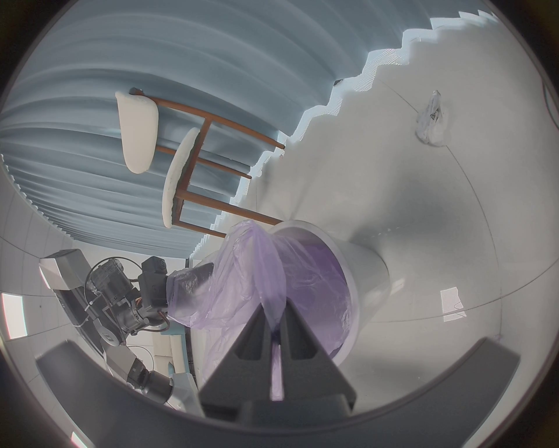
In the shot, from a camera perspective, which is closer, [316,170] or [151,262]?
[151,262]

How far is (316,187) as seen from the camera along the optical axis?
1.675 feet

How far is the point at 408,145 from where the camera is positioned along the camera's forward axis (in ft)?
0.891

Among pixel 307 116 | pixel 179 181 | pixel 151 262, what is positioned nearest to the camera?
pixel 151 262

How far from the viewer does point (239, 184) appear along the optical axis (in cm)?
103.2

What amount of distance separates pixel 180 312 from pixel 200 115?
0.670m

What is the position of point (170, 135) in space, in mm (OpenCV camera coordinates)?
(-558, -452, 603)

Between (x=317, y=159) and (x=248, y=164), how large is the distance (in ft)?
1.691

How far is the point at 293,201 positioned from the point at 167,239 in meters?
2.009

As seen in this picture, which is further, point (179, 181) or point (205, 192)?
point (205, 192)

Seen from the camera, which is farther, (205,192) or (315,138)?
(205,192)

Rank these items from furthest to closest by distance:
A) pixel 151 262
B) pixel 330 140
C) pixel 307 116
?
pixel 307 116 → pixel 330 140 → pixel 151 262

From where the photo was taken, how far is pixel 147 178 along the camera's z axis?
76.7 cm

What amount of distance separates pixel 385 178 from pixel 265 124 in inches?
23.00

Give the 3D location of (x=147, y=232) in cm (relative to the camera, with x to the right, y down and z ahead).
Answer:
(-162.5, 9.9, 149.8)

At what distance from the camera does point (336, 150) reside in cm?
46.0

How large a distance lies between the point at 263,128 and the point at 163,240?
2.080 m

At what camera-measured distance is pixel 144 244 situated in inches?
75.47

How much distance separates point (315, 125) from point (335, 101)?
0.431ft

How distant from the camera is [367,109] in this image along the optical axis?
366 mm

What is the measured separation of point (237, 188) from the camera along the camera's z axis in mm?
1042

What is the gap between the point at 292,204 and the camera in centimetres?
60.1

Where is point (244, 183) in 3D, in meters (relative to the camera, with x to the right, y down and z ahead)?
(-0.238, -0.280, 1.019)
